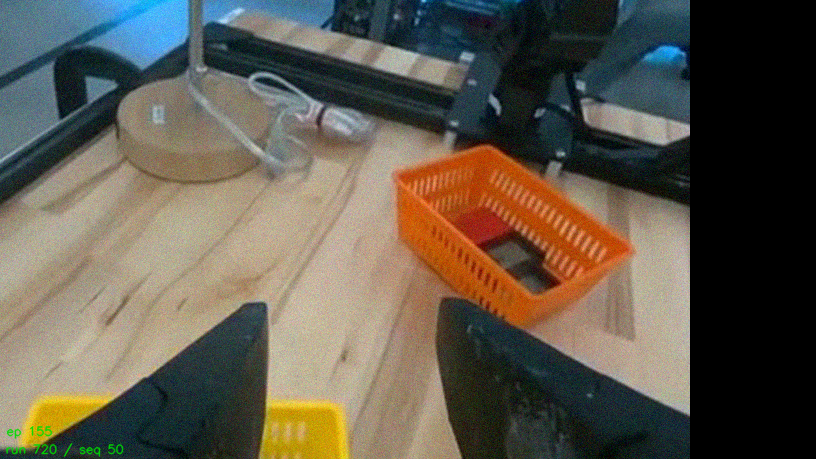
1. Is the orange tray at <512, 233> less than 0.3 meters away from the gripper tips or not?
nope
